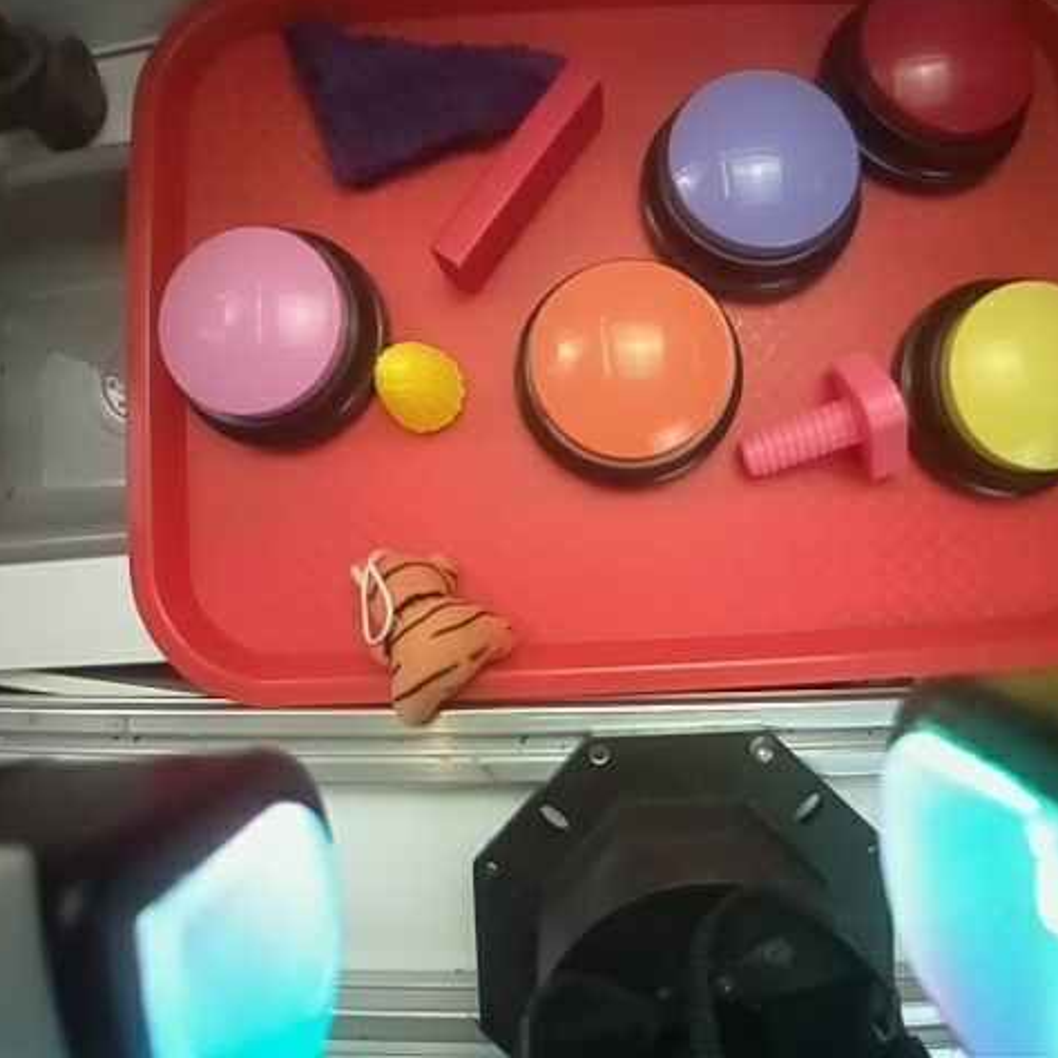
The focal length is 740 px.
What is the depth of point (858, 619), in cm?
29.6
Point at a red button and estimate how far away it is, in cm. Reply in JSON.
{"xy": [945, 65], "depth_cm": 26.3}
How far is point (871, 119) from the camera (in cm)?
27.7
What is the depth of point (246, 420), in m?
0.270
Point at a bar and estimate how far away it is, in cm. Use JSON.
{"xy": [518, 179], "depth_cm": 26.4}
